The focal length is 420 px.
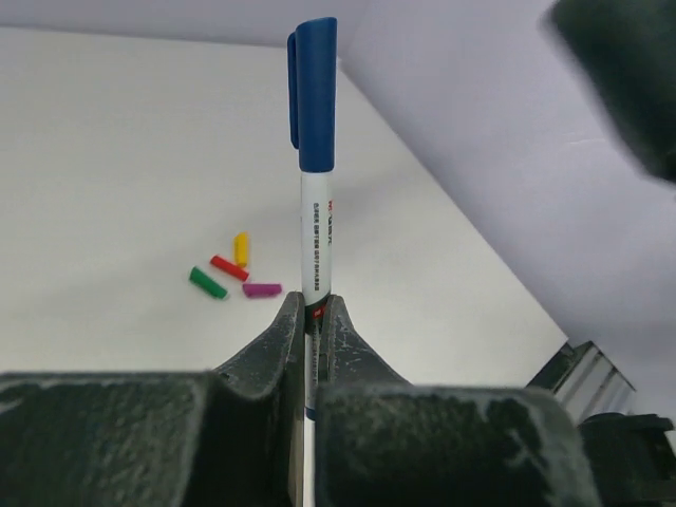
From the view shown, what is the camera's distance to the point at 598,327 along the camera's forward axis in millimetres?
637

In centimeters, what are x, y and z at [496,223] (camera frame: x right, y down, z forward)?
(27.6, -5.7, 71.0)

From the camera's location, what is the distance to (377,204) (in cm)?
62.2

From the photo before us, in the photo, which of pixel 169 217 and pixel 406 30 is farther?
pixel 406 30

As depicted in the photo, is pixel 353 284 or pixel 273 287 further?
pixel 353 284

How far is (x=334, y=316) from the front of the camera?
0.129m

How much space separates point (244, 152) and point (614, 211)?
52.4 cm

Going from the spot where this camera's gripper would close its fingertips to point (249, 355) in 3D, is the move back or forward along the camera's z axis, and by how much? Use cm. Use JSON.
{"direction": "back", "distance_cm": 5.4}

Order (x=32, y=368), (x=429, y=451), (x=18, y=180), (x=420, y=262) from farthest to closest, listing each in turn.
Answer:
(x=420, y=262)
(x=18, y=180)
(x=32, y=368)
(x=429, y=451)

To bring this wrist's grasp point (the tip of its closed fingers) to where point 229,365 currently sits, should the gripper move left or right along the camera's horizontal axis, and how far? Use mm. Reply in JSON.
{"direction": "left", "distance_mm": 25}

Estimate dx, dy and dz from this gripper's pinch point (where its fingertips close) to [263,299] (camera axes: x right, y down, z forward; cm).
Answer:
(-7.8, 2.7, 28.7)

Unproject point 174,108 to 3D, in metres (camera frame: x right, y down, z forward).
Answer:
(-0.217, -0.198, 0.550)

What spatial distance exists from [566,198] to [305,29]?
0.622 metres

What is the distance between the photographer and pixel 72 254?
37.4 cm

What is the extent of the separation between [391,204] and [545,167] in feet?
0.799

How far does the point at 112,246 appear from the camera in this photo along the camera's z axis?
396mm

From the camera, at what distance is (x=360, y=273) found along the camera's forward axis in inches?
20.56

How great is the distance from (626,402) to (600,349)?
0.082 m

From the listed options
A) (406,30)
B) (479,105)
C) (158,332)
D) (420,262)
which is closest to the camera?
(158,332)

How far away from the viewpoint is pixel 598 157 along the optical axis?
1.894ft

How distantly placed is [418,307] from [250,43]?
56.0cm

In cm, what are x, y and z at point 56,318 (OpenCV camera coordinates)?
(-23.1, 5.1, 33.7)

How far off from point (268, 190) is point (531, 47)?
44.1cm

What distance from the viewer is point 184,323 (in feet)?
1.256

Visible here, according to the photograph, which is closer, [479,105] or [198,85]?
[198,85]

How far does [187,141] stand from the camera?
20.65 inches

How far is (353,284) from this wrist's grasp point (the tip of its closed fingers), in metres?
0.356
